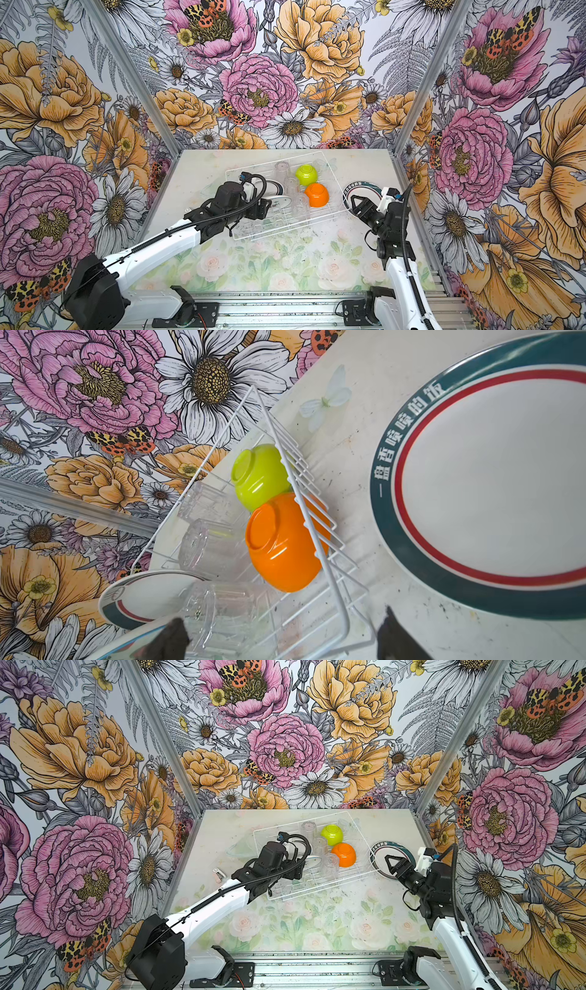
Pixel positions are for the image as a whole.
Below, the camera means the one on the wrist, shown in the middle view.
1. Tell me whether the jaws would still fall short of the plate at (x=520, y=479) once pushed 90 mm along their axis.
yes
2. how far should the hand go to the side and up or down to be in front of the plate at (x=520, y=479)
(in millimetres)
180 mm right, then 3 mm up
